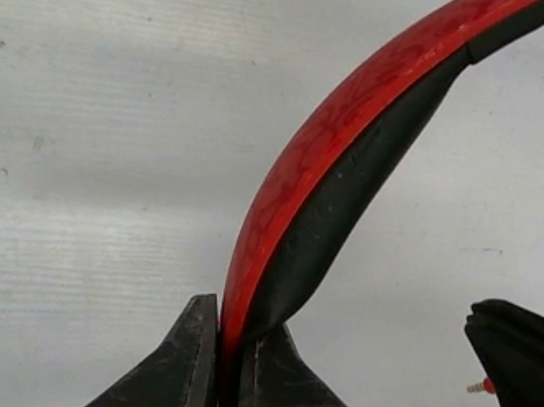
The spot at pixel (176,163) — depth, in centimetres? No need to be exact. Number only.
33
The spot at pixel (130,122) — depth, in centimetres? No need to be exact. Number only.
31
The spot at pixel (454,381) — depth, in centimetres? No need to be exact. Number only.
45
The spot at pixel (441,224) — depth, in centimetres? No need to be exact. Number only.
42
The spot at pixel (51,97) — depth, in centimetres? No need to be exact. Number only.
30
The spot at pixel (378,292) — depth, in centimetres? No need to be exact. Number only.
41
